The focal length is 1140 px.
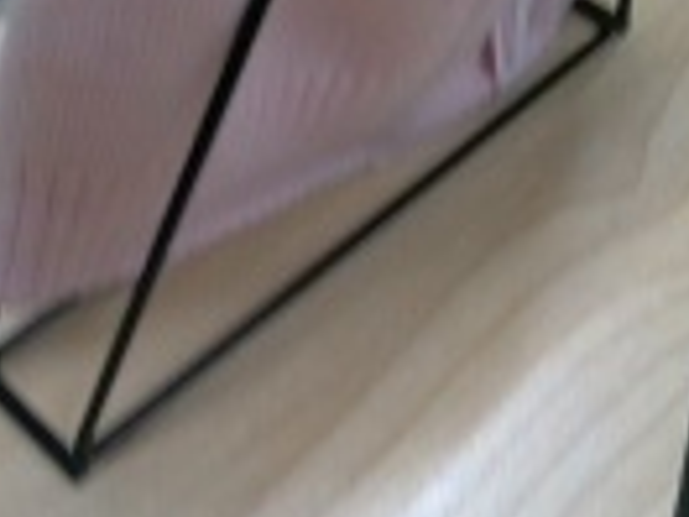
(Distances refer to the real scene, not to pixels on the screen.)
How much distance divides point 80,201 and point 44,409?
5.6 centimetres

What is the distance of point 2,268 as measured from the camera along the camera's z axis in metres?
0.21

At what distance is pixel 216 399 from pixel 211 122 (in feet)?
0.25

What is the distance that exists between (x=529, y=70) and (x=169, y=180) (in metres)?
0.13

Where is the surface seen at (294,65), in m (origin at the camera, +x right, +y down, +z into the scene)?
(-0.010, -0.036, 0.220)

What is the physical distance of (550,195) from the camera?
0.29 meters

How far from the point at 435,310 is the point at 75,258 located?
8.7cm

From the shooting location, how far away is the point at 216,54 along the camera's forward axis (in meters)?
0.18

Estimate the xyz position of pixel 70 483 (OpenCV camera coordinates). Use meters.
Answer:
(-0.056, 0.046, 0.223)

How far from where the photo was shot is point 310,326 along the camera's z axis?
0.25 m

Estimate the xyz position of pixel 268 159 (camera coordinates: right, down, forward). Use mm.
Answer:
(-16, -20, 236)

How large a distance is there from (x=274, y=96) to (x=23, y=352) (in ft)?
0.25

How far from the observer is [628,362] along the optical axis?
25.9cm

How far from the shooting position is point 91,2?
0.539 feet

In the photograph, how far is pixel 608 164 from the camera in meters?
0.29

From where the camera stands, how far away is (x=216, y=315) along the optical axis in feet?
0.83

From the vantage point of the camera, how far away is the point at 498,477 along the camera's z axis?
9.34 inches

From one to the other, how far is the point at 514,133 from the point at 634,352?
66 millimetres
